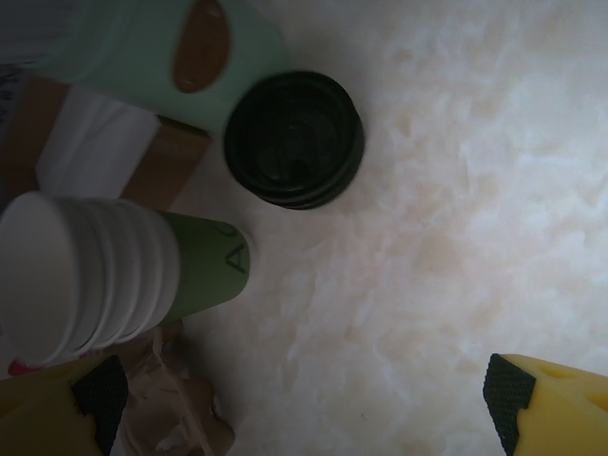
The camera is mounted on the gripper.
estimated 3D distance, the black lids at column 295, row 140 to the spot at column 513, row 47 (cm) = 14.4
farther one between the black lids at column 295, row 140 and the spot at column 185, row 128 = spot at column 185, row 128
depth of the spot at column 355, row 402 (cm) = 26.6
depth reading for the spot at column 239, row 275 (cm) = 28.6
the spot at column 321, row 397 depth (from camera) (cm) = 28.0
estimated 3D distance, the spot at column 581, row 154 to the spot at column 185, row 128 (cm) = 27.8
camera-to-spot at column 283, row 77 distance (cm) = 25.2
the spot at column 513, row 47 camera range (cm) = 22.1
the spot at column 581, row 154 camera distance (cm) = 20.3
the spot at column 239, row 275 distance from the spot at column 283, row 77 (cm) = 14.6
